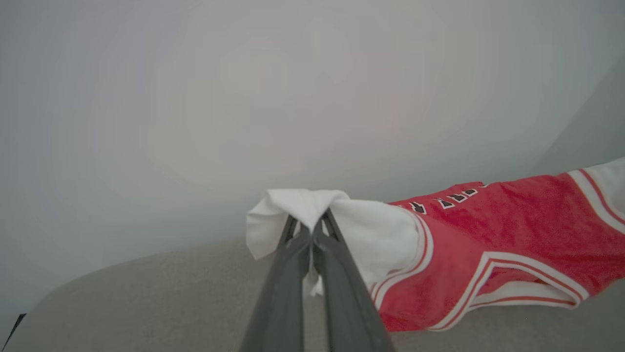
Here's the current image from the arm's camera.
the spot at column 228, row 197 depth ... 36 cm.
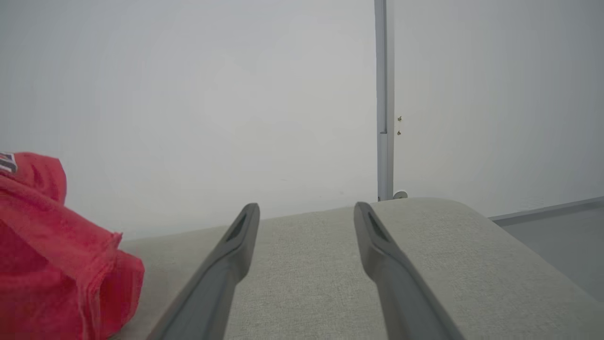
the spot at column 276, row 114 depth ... 56 cm.
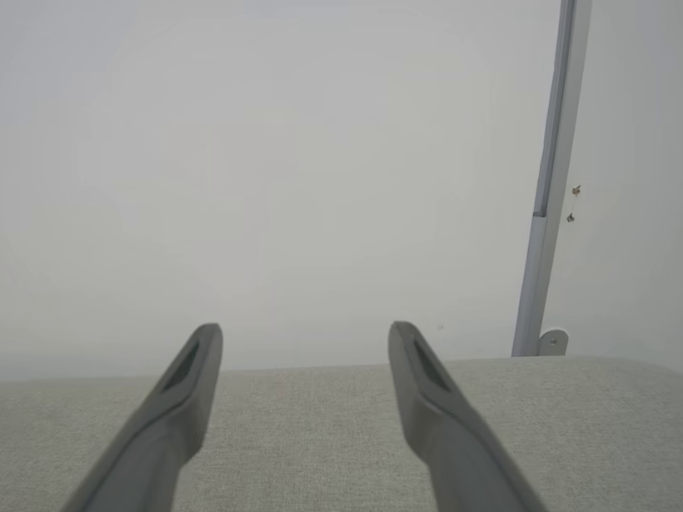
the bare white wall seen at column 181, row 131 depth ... 48 cm.
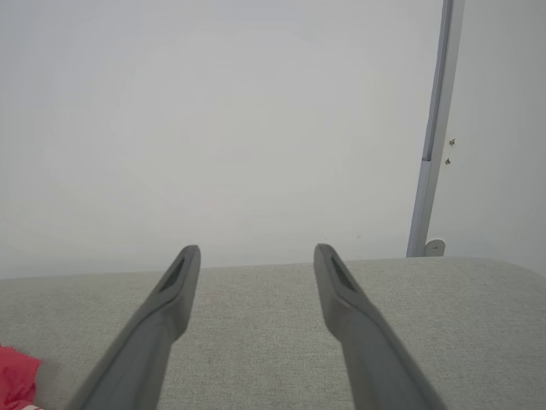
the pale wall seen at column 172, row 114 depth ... 49 cm.
